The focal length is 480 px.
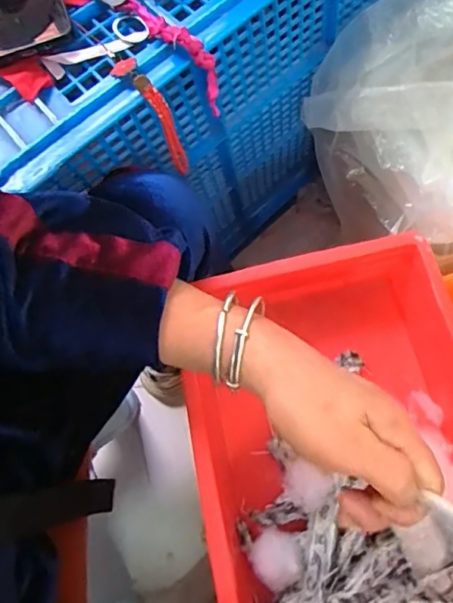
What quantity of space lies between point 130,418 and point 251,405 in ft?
1.237

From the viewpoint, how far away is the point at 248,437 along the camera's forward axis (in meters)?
0.493

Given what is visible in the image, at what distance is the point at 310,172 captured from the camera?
2.632 feet

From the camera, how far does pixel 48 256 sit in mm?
336

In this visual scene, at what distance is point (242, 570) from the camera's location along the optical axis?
17.82 inches

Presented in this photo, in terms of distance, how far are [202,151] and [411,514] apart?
394 mm

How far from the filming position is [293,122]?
0.639m

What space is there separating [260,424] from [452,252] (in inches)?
11.49

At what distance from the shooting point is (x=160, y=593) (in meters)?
0.822

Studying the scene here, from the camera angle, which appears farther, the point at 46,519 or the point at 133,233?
the point at 46,519

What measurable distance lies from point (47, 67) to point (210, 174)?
0.793 feet

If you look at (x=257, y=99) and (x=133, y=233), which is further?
(x=257, y=99)

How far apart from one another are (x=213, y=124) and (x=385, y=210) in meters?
0.228

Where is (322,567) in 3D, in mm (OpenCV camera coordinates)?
(84, 214, 447)

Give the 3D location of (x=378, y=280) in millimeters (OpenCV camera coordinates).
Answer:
(166, -27, 511)

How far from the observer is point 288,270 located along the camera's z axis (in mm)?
442

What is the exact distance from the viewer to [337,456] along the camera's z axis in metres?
0.274

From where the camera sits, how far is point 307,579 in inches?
17.61

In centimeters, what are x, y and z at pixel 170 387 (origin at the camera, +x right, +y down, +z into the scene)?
(-8.1, 12.2, 80.0)

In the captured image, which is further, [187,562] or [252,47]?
[187,562]

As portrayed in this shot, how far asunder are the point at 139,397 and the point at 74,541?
31.9 centimetres

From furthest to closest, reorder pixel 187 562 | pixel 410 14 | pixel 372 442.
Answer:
pixel 187 562, pixel 410 14, pixel 372 442

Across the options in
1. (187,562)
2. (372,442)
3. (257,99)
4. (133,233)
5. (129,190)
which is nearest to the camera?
(372,442)
